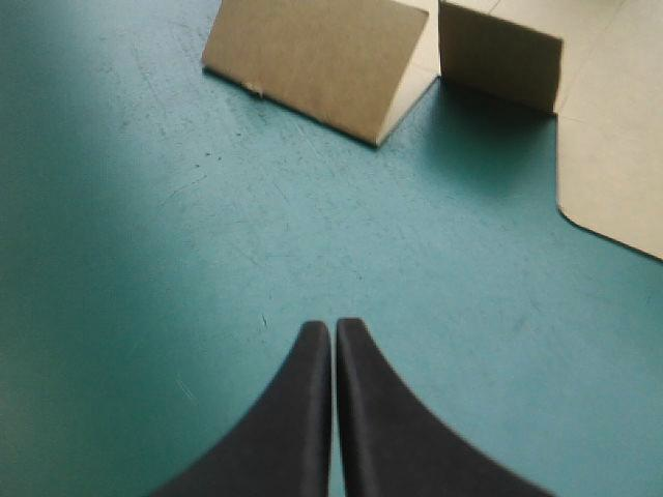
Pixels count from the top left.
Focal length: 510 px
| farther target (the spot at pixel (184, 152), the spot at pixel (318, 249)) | The spot at pixel (184, 152). |
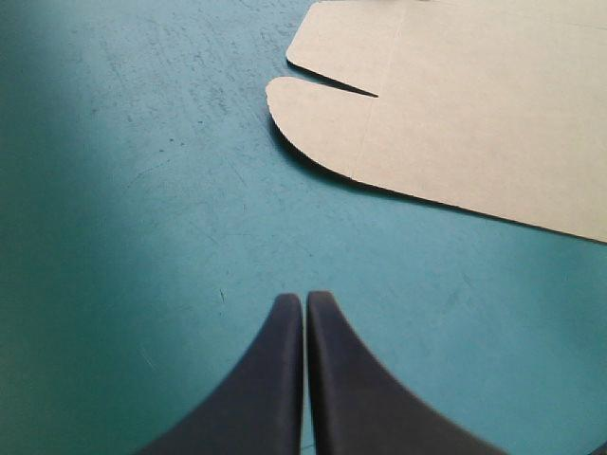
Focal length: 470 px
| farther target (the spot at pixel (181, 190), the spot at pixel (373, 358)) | The spot at pixel (181, 190). |
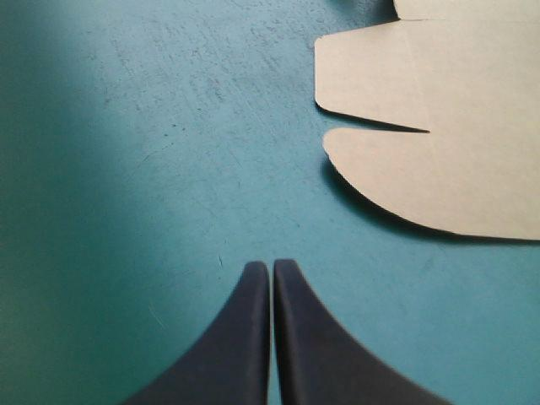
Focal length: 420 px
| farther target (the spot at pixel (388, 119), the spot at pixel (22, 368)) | The spot at pixel (388, 119). |
